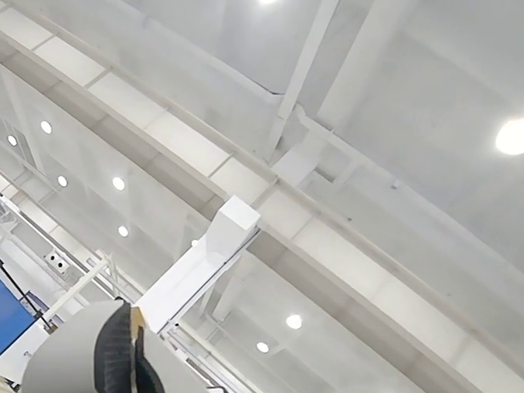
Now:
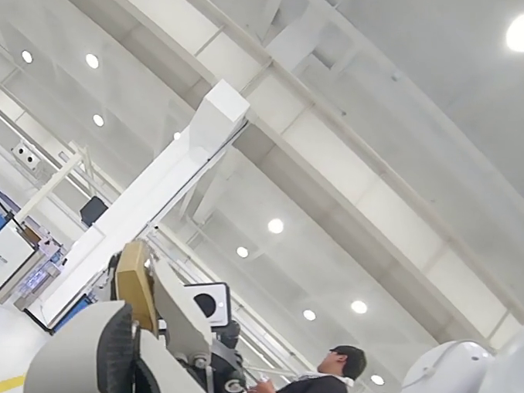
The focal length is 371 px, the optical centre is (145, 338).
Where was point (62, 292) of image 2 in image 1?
hidden
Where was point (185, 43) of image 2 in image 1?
[200, 167]
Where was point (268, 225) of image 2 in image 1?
[287, 321]
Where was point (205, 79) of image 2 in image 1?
[218, 195]
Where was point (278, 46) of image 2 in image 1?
[283, 166]
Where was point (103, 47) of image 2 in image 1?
[128, 173]
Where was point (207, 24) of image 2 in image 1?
[219, 151]
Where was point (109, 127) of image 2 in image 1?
[133, 237]
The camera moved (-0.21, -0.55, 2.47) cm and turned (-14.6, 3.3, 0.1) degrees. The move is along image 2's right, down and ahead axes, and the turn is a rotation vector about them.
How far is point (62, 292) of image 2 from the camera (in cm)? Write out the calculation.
Match in image 1: hidden, so can't triangulate
Estimated depth: about 669.6 cm
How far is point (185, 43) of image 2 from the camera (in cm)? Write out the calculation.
Match in image 1: (200, 167)
Lens distortion: too large to triangulate
Estimated depth: about 584.7 cm
